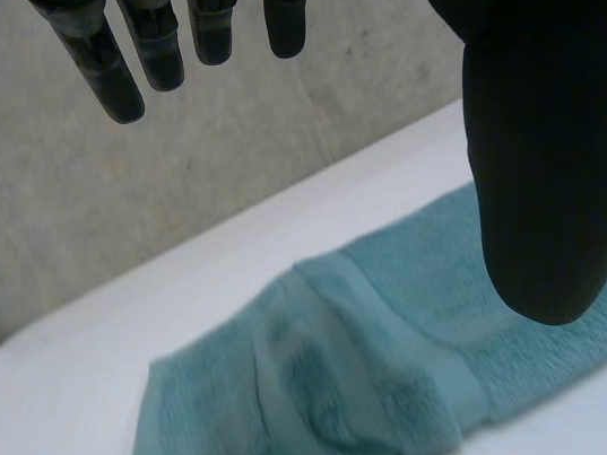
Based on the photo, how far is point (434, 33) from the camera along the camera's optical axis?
739 mm

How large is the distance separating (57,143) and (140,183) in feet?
0.395

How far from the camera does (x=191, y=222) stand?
684mm

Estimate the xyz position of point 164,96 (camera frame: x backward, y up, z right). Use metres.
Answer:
(-0.633, 0.188, -0.199)

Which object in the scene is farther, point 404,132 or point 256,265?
point 404,132

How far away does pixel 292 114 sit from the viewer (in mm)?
695

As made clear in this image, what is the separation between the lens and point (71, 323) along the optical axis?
579 mm

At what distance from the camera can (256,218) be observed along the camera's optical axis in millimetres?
656

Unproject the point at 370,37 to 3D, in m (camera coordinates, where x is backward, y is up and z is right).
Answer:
(-0.707, 0.304, 0.106)

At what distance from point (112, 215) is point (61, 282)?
0.124 metres

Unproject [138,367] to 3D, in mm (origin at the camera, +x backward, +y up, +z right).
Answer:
(-421, -134, -158)

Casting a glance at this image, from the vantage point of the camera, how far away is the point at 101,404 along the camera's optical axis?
39.1 cm

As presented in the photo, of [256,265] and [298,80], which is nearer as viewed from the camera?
[256,265]

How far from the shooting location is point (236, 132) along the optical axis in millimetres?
675

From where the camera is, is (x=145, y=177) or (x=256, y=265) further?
(x=145, y=177)

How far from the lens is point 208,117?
65.9 cm

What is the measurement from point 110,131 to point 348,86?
0.369m

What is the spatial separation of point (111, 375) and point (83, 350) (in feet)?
0.304

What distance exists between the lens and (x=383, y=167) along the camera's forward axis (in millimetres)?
641

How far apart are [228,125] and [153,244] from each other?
214 mm

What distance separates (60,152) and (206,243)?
9.26 inches
